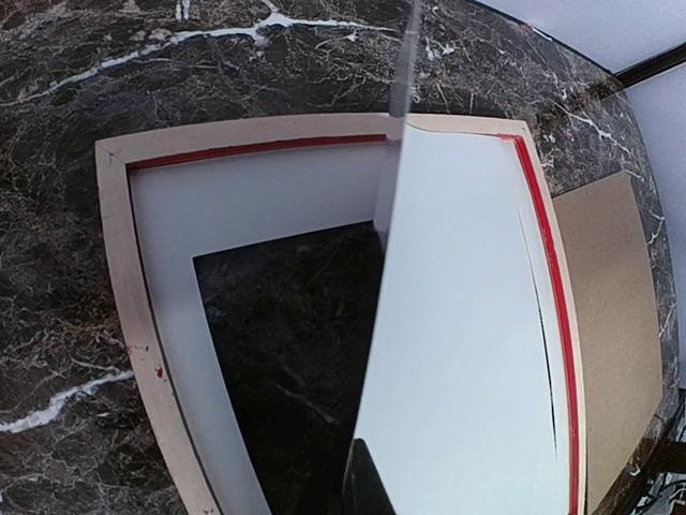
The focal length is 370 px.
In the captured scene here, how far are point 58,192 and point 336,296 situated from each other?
0.17m

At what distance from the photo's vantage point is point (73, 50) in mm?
160

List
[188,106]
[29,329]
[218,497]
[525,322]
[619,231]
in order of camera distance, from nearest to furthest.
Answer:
[29,329] < [218,497] < [188,106] < [525,322] < [619,231]

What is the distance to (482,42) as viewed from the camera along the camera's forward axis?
31.9 cm

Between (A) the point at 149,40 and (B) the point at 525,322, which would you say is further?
(B) the point at 525,322

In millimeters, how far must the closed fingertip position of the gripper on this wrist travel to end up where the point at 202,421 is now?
103

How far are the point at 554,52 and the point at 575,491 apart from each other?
1.837ft

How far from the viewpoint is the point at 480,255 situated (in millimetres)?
256

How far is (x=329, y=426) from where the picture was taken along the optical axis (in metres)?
0.20

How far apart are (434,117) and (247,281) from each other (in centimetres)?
16.8

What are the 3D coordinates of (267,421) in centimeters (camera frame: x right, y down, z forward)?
(-3.6, 8.7, 18.4)

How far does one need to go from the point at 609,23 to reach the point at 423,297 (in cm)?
58.0

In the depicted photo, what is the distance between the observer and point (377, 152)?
0.23 metres

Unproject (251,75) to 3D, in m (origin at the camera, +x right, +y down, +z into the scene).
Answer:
(-0.052, -0.115, 0.207)

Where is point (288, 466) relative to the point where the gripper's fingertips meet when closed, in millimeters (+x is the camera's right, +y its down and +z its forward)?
(-28, 62, 92)

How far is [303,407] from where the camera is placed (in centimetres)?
19.3

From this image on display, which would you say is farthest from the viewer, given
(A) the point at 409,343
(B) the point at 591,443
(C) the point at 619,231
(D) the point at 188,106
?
(C) the point at 619,231

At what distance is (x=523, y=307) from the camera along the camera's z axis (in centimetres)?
27.0

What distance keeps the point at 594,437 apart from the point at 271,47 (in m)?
0.50

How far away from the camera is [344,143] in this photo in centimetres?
21.9

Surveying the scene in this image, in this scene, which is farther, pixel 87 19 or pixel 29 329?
pixel 87 19

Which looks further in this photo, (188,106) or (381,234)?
(381,234)

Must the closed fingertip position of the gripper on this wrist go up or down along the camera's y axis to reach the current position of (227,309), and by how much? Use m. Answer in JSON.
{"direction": "up", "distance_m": 0.028}

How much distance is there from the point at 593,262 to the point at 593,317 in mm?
61

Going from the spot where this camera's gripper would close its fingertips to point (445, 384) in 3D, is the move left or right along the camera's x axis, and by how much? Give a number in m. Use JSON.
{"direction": "right", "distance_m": 0.072}

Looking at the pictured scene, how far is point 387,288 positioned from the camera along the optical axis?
22.2 cm

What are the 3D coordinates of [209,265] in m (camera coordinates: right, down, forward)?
(-0.064, 0.003, 0.182)
